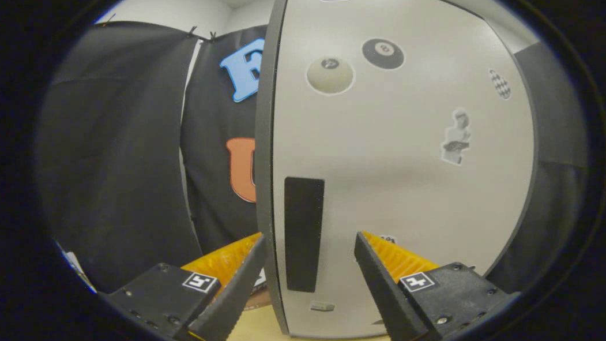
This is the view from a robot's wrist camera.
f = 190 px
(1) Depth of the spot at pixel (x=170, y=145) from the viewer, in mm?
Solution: 687 millimetres
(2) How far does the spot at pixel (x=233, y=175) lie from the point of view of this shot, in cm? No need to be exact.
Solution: 73 centimetres
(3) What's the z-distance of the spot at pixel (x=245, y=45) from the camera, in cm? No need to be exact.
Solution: 68 centimetres
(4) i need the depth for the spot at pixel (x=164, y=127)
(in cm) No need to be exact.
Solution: 65 centimetres
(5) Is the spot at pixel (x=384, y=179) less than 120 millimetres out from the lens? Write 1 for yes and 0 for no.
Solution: 0
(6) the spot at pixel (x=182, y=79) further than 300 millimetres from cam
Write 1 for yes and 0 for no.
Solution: 1
